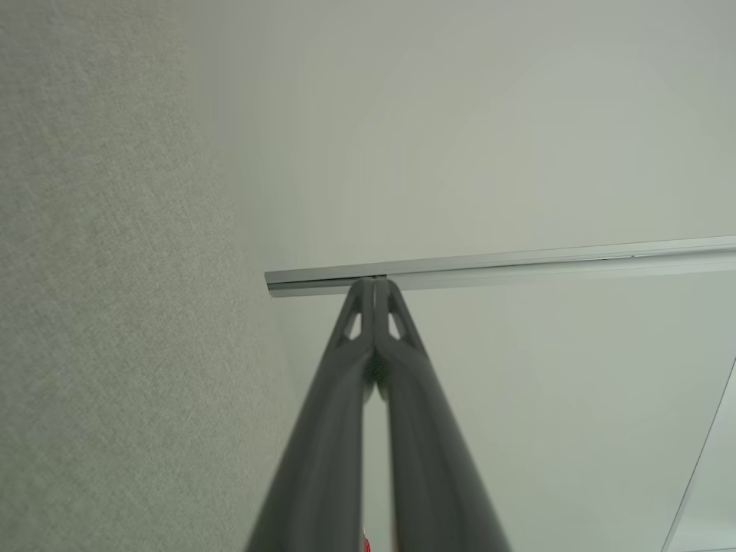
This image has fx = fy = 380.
### how much farther is the point at x=136, y=177 compared to the point at x=67, y=21
It's 1.7 in deeper.

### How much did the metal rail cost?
Can't tell from the photo

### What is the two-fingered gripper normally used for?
Gripping and holding objects

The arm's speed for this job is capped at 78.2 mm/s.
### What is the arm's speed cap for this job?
78.2 mm/s

### From the camera, how far is the wall rail at pixel x=583, y=256?
That's 28.3 in.

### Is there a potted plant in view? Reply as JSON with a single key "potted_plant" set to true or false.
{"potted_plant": false}

